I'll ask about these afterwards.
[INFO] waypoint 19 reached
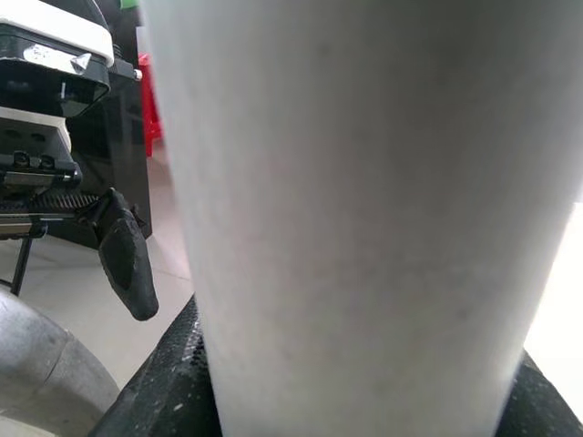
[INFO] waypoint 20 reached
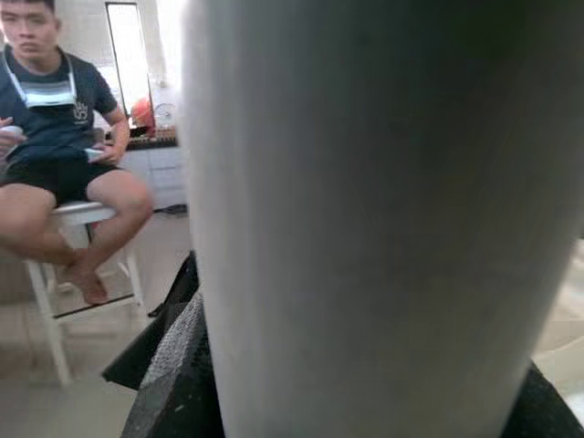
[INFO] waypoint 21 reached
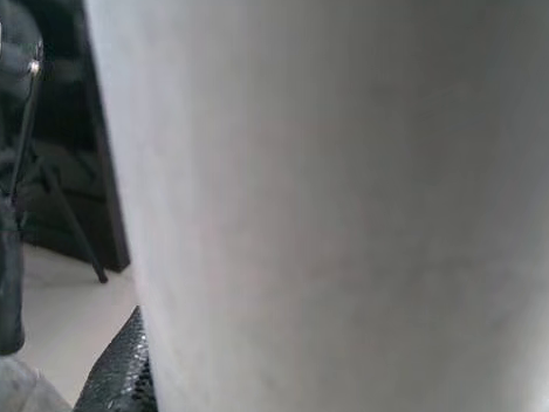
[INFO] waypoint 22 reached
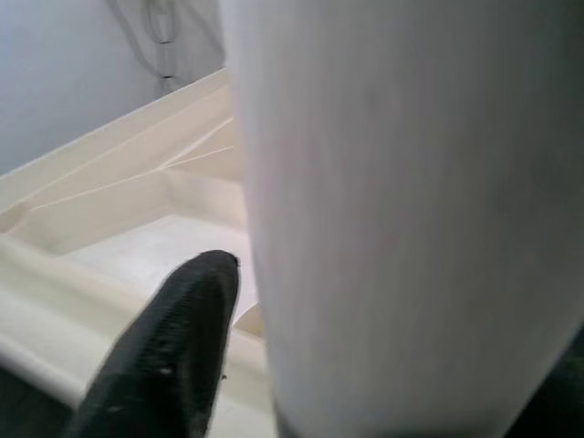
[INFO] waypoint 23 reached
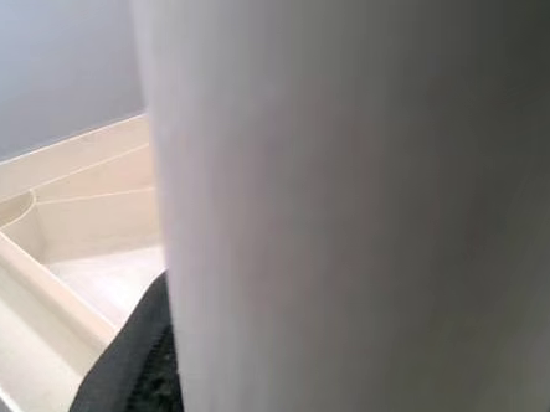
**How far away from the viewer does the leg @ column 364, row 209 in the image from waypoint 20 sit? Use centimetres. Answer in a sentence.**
The leg @ column 364, row 209 in the image from waypoint 20 sits about 4.6 cm away.

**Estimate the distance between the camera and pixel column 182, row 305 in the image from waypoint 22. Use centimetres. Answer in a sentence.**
It's about 7.0 cm away.

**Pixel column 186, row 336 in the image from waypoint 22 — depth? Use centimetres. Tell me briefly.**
Maybe 6.6 cm.

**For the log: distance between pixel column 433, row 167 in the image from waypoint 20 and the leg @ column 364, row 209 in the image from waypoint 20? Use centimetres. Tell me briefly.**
Around 0.9 cm.

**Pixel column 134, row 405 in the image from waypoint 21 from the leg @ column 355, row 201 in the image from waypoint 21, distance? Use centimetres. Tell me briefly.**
approx 4.1 cm

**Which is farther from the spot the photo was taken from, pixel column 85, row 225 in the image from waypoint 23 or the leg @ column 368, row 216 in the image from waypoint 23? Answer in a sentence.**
It would be pixel column 85, row 225 in the image from waypoint 23.

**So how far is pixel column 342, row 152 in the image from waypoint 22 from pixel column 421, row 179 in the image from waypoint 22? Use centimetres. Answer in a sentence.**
They're about 1.2 cm apart.

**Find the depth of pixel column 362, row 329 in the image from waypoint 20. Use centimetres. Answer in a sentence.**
The camera is 5.2 cm from pixel column 362, row 329 in the image from waypoint 20.

